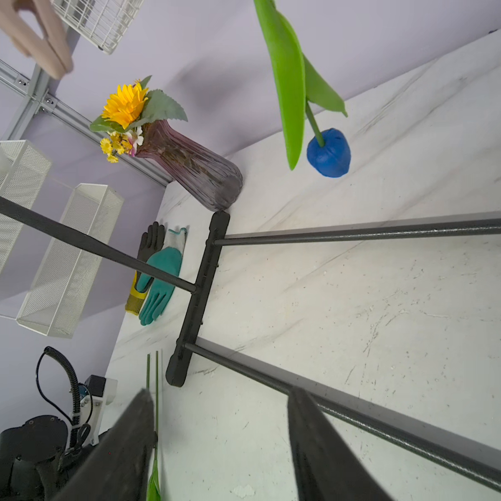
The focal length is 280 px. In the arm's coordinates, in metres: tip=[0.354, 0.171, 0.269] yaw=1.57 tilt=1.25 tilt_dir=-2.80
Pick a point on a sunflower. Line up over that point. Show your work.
Sunflower: at (126, 103)
Where the gripper would land: (430, 446)
Error right in the picture: about -0.180 m
Error up in the picture: about 0.394 m
Picture right, in the arm's axes = (cos(yaw), sin(yaw)) = (cos(1.57), sin(1.57)) = (0.001, 1.000)
Picture up, in the arm's axes = (-sin(yaw), cos(yaw)) = (-1.000, 0.001)
Move = error right * picture right + error up * picture up = -0.180 * (0.001, 1.000) + 0.394 * (-1.000, 0.001) = (-0.394, -0.180) m
Goal = tip + move = (0.354, 0.171) + (-0.394, -0.180) = (-0.040, -0.009) m
Length of the move = sqrt((-0.394)^2 + (-0.180)^2) = 0.433 m
Lined up to begin with (within 0.02 m)? 0.433 >= 0.02, so no
